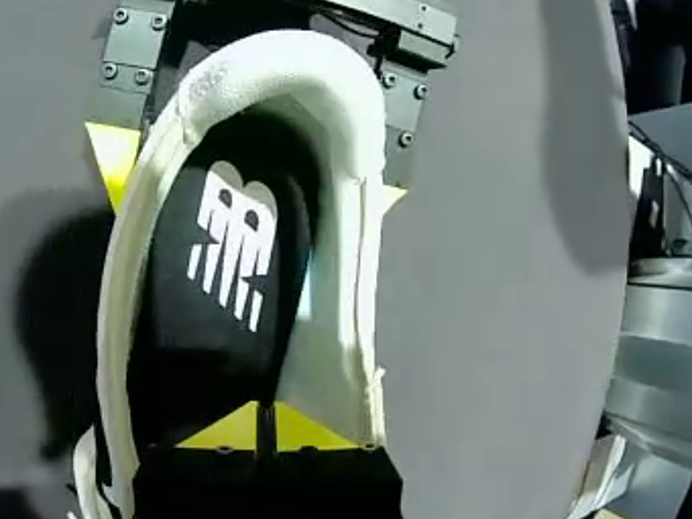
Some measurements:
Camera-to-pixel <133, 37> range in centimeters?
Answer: 12.0 centimetres
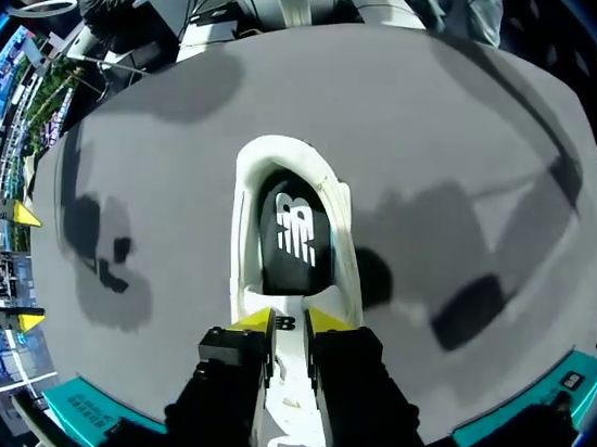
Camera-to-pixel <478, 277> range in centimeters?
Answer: 19.5 centimetres
